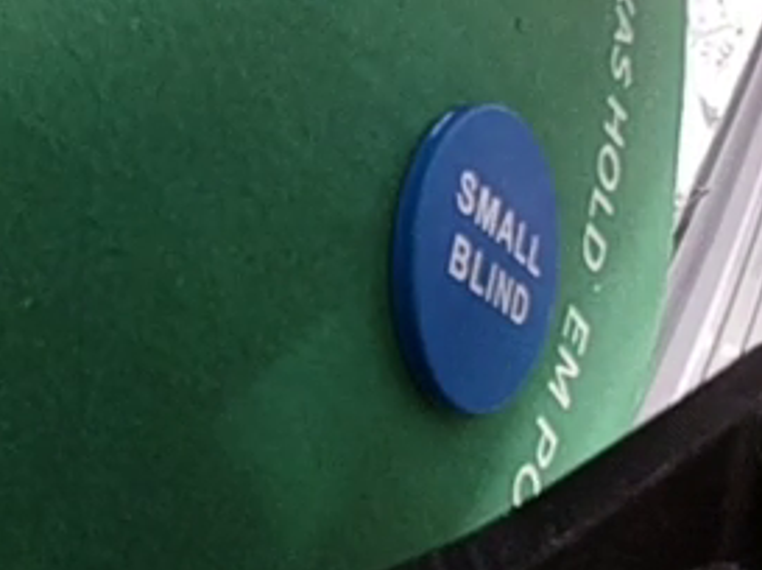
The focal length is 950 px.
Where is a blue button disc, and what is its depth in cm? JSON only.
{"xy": [473, 252], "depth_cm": 13.9}
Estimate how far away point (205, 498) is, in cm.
10.6
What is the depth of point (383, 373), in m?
0.132
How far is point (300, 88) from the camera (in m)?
0.110
